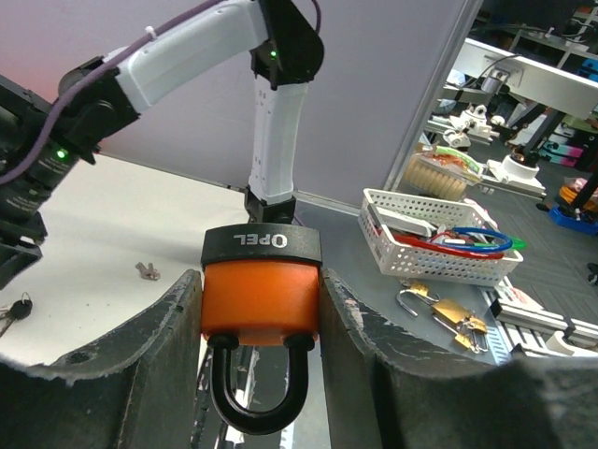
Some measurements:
From the lens, the spot at column 358, row 405 is about 8.4cm away.
The spot at column 375, row 165 appears at a camera distance of 97.8cm.
The real-world distance between the spot at column 287, row 283 and the spot at column 594, row 317 is approximately 299.8cm.
The distance separating the spot at column 440, row 155 and the spot at column 535, row 373 is roughly 121.3cm.
From the camera's viewpoint, the closer of the spot at column 594, row 317 and the spot at column 535, row 373 is the spot at column 535, row 373.
Measured from the camera, the spot at column 440, row 155 is 117.1cm away.
The spot at column 258, row 312 is at a depth of 13.5cm.
The spot at column 287, row 283 appears at a camera distance of 14.2cm.
